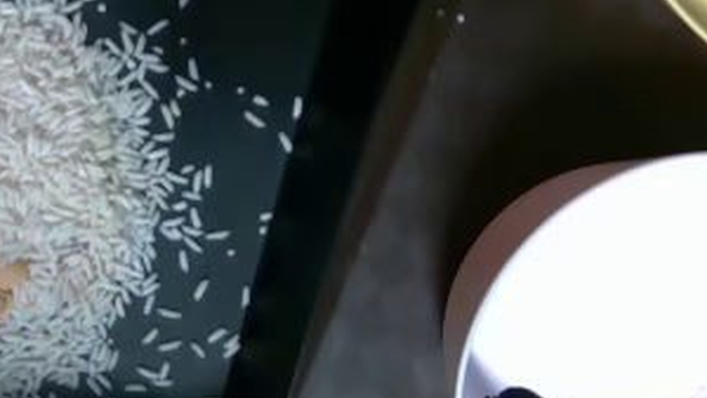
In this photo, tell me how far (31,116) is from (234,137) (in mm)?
57

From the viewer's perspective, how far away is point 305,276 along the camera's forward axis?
0.219 meters

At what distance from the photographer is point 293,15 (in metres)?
0.211

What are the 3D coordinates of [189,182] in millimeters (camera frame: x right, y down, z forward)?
(-47, -5, 215)

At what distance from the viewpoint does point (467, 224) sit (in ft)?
0.774

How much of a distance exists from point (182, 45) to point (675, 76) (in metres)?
0.143

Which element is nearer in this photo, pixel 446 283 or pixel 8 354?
pixel 8 354

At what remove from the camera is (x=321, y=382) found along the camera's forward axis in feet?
0.780

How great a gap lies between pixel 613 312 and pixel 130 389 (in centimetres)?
14.7

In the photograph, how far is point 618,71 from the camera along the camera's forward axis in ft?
0.769

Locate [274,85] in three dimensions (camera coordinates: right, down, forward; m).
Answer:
(-0.023, -0.032, 0.214)

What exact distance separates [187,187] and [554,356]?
0.123 metres

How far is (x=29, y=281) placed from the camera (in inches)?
8.19

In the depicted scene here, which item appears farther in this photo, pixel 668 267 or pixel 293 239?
pixel 668 267

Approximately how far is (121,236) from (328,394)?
0.080 metres

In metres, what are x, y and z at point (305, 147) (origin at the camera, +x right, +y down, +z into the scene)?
(-0.015, -0.015, 0.220)

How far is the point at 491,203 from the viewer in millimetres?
236

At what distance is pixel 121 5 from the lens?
20.0 centimetres

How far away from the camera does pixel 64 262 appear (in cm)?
20.9

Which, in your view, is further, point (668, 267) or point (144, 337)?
point (668, 267)

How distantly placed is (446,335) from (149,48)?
4.60 inches
